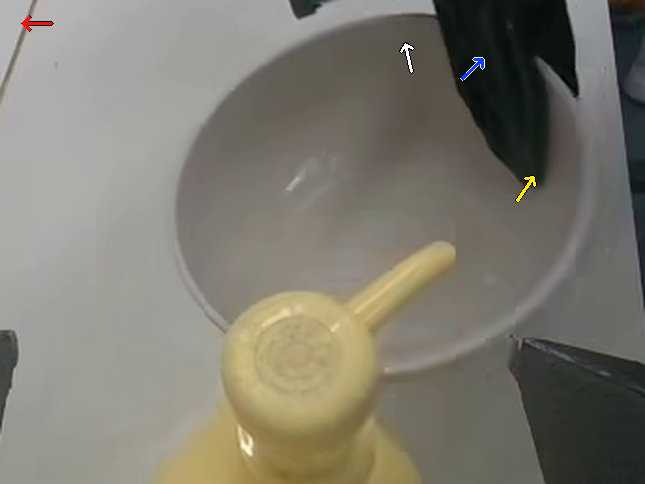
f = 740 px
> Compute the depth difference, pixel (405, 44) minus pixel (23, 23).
-23.0 cm
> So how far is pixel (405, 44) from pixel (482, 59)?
3.3 cm
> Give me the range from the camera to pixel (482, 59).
24.1 cm
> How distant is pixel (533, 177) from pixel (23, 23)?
38.7 cm
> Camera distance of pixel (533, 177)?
24.8 cm
